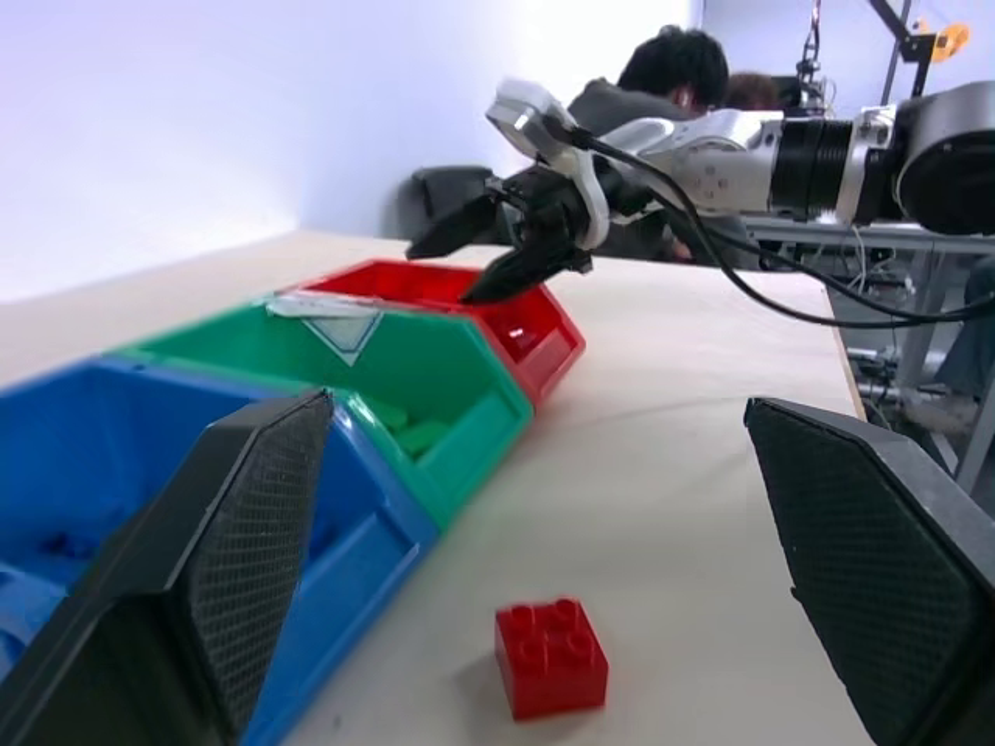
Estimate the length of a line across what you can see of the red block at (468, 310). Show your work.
Physical size ≈ 16.1 cm
Opposite edges: (373, 261), (570, 363)
Size in pixels = √((570 - 373)² + (363 - 261)²) = 222 px
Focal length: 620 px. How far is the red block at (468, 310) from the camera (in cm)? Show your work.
Depth = focal length × physical size / size in pixels = 620 × 16.1 / 222 = 45.0 cm
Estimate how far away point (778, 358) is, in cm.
49.7
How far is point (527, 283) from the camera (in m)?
0.401
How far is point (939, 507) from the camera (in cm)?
6.4
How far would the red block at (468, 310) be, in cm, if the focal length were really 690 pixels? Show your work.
Depth = focal length × physical size / size in pixels = 690 × 16.1 / 222 = 50.0 cm
